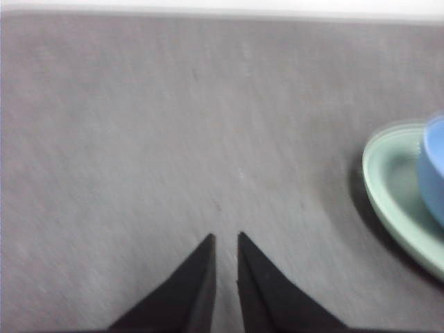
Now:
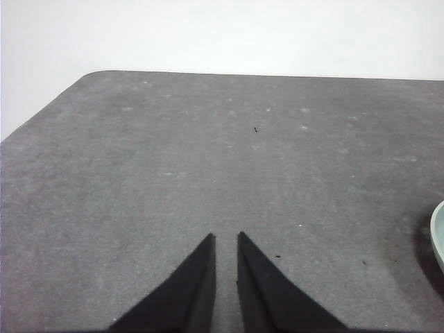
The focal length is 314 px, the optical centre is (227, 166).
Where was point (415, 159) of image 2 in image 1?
[353, 100]
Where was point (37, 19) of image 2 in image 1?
out of view
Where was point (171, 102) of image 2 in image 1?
[96, 44]
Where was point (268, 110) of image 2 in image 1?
[207, 53]
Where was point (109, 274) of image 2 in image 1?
[31, 243]
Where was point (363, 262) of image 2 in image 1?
[301, 206]
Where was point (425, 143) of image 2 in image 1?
[362, 85]
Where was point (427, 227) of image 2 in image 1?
[359, 167]
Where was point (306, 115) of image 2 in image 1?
[248, 58]
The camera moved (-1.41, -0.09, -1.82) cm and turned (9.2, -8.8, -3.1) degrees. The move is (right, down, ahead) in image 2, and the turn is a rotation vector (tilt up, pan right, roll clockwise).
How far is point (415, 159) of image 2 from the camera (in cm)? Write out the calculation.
Same point in image 1: (353, 100)
Lens distortion: small
Without the rotation = (353, 100) rotated by (-9.2, 8.8, 3.1) degrees = (412, 157)
Parallax in x = 412 - 415 = -3 px, too small to triangulate
Estimated depth ~ 41.9 cm
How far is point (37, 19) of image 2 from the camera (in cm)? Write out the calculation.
Same point in image 1: out of view, so can't triangulate
Estimated depth ~ 64.0 cm
